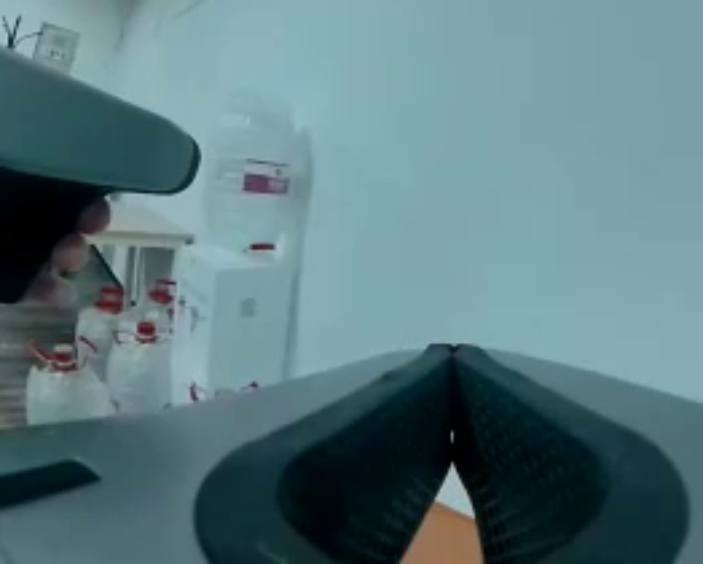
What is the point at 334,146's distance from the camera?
1.257 meters

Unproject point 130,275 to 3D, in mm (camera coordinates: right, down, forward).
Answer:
(-1429, 17, 2642)

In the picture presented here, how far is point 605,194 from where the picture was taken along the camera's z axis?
0.677 metres

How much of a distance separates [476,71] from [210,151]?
880mm

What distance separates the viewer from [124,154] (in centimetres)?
12.9

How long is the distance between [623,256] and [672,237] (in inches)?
3.90

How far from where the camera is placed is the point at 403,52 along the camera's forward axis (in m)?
1.027

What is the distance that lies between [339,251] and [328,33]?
0.778 m

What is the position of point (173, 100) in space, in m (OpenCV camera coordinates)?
(-1.190, -1.072, 2.401)

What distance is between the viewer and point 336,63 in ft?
4.072

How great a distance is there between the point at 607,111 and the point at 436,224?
0.491 metres

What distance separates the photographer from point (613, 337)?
699 millimetres

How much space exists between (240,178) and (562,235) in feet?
3.122

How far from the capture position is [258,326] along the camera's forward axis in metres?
1.392

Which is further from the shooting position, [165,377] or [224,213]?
[165,377]

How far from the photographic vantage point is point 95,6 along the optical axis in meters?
3.787

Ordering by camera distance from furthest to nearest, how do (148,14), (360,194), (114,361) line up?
(148,14), (114,361), (360,194)

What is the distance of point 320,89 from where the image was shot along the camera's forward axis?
1.306 meters

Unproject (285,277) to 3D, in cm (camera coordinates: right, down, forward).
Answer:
(-21.8, -1.0, 140.7)

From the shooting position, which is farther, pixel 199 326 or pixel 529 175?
pixel 199 326

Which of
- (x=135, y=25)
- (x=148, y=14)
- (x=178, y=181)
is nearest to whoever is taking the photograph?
(x=178, y=181)

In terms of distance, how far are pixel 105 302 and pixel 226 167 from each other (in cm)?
85.8

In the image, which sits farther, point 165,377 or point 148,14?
point 148,14
